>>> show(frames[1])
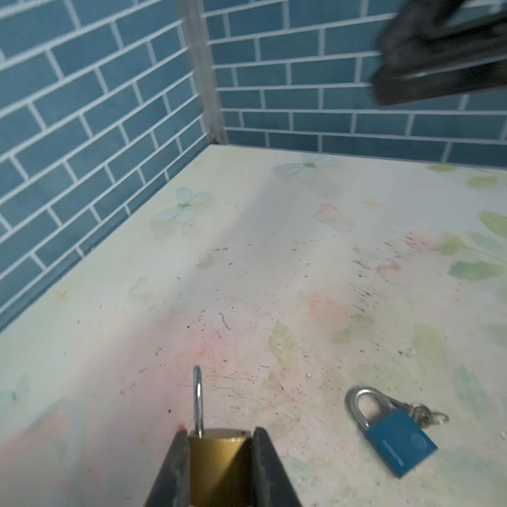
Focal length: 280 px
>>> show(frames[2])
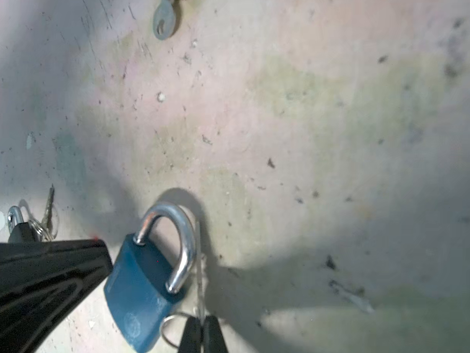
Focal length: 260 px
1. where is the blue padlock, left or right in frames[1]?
right
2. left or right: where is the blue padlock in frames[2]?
left
